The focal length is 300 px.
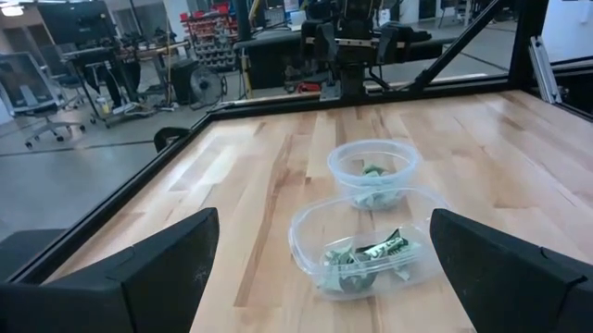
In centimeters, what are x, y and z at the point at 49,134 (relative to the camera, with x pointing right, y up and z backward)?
(-269.9, 38.0, -320.9)

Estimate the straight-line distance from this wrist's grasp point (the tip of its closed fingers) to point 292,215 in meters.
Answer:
0.240

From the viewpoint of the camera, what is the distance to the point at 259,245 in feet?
0.991

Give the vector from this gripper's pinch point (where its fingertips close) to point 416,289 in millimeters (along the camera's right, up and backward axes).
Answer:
(83, -76, -126)

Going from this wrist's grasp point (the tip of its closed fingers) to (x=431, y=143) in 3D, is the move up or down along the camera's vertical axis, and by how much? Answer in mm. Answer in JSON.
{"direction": "up", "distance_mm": 61}

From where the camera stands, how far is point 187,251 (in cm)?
8.2

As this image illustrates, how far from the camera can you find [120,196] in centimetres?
43.7

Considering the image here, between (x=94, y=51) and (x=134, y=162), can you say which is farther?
(x=94, y=51)

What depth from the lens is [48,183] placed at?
219.5 centimetres

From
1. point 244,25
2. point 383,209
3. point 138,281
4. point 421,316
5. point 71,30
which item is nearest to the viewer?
point 138,281

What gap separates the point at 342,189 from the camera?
1.281 ft

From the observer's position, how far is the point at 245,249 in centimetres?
30.0

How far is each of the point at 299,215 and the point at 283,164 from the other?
0.500 feet

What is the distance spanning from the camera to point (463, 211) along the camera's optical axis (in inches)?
12.84

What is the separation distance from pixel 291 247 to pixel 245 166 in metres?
0.231

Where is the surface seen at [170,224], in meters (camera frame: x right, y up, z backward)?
(-0.161, -0.068, -0.373)

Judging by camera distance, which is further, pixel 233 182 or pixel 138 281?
pixel 233 182

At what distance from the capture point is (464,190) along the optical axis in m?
0.362

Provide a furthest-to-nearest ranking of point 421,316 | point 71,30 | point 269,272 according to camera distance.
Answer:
point 71,30 → point 269,272 → point 421,316

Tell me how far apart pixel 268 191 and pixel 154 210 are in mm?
157

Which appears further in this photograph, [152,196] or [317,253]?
[152,196]

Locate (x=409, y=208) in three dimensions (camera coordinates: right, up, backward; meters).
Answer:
(0.126, -0.045, -0.343)

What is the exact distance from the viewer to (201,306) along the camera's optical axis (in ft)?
0.822

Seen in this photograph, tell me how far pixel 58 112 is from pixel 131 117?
0.916 metres

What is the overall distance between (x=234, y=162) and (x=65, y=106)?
393.4 centimetres

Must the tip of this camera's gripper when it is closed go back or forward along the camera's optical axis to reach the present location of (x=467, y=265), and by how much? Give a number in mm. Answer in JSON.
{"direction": "back", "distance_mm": 22}

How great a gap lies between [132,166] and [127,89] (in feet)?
5.423
